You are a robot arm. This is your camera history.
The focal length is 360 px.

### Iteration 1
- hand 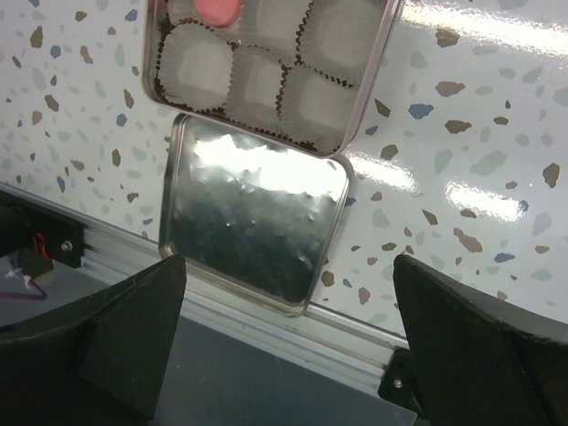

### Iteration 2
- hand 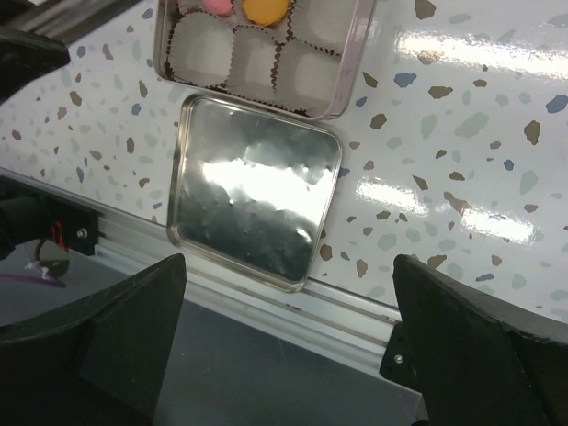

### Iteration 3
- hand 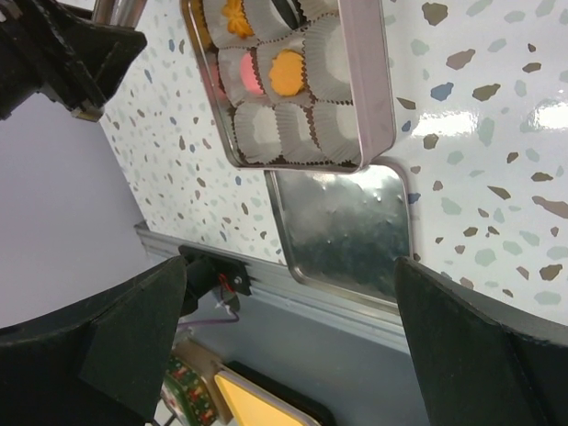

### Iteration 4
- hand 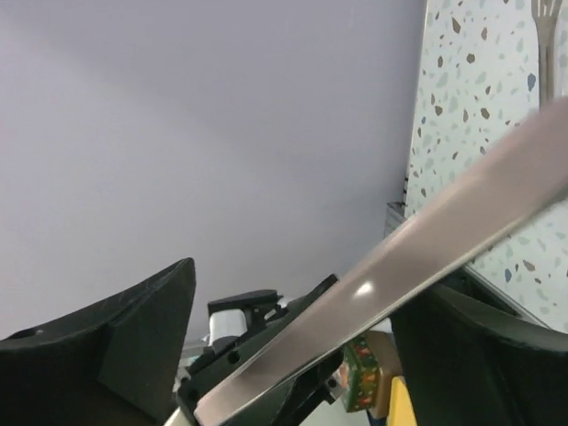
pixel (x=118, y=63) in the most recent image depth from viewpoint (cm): 61.5
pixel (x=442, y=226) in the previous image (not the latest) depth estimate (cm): 33.8
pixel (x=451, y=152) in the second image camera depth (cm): 32.0
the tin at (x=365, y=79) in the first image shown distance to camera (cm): 25.9
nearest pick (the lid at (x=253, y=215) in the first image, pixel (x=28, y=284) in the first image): lid at (x=253, y=215) in the first image
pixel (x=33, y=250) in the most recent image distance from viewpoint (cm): 70.3
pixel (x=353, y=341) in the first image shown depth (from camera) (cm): 39.3
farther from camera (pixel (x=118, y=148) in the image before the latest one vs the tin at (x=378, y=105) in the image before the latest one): pixel (x=118, y=148) in the image before the latest one
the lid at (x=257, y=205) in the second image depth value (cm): 40.3
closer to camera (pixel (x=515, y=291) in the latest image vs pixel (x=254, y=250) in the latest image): pixel (x=515, y=291) in the latest image
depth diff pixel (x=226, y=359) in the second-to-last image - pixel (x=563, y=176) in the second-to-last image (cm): 63.0
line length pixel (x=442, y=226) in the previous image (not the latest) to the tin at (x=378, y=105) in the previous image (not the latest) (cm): 13.1
